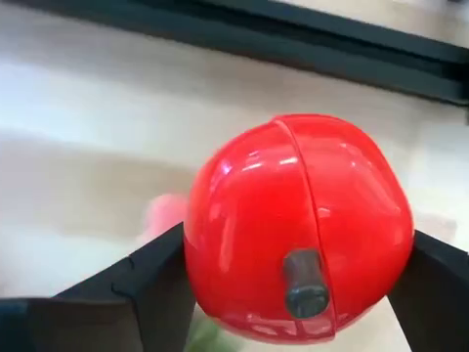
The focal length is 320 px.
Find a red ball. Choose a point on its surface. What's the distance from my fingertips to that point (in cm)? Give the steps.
Where the fingertips would meet: pixel (297, 229), depth ≈ 10.9 cm
Red ball: pixel (299, 223), depth ≈ 6.8 cm
Forward = object depth - fingertip depth = 6.8 - 10.9 = -4.1 cm
Right of the fingertips ≈ -0.4 cm
Down from the fingertips ≈ -0.8 cm
Total distance = sqrt(forward^2 + right^2 + down^2) = sqrt((-4.1)^2 + (-0.4)^2 + (-0.8)^2) = 4.2 cm
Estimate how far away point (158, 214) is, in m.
0.14
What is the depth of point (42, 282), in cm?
15.0
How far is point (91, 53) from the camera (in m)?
0.14
